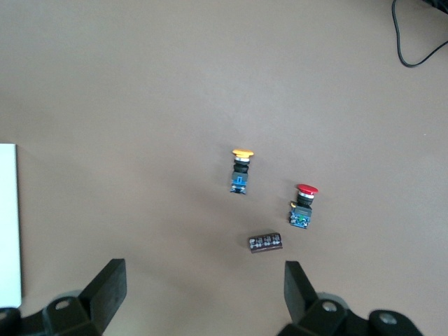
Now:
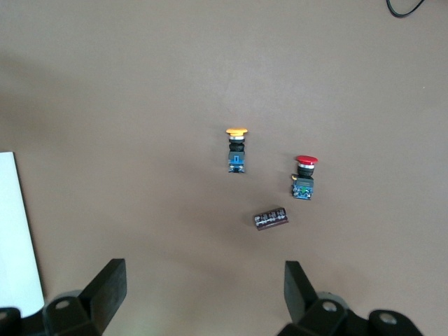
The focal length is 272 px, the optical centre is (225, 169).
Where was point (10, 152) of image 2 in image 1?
[13, 145]
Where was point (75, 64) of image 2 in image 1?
[92, 67]
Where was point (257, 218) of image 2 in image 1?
[252, 241]
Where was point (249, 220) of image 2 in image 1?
[244, 242]
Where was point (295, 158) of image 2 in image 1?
[296, 186]
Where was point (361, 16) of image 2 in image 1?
[373, 60]
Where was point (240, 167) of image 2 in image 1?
[242, 188]
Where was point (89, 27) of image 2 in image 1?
[111, 34]
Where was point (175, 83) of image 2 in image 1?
[188, 99]
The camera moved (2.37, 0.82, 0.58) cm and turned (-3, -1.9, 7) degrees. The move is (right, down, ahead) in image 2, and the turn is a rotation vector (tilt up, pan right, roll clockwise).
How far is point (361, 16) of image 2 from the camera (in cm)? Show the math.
Match in image 1: (373, 60)
Lens distortion: small
Without the rotation = (373, 60) rotated by (3, 1.9, -7) degrees = (373, 22)
Parallax in x = 373 - 361 = 12 px
Pixels from centre = 373 - 225 = 148 px
Depth = (focal length * move right - pixels from centre * move ahead) / parallax = (272 * 2.37 - 148 * 0.58) / 12 = (644.64 - 85.84) / 12 = 558.8 / 12 = 46.6 cm
